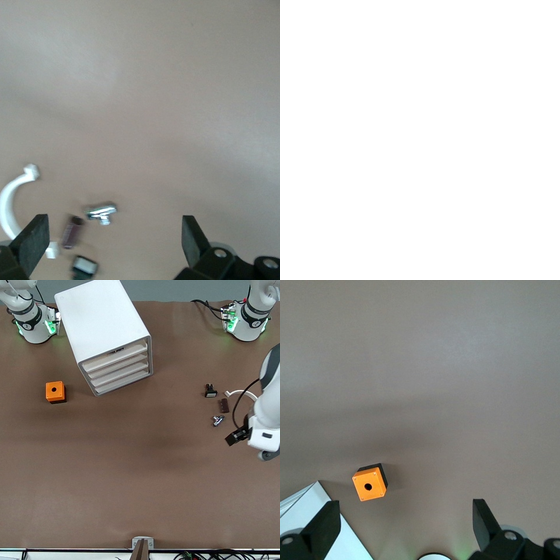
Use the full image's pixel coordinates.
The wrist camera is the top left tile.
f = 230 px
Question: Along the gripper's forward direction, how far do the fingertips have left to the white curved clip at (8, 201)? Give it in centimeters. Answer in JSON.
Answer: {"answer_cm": 29.7}

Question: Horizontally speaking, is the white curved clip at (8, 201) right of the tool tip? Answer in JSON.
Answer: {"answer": false}

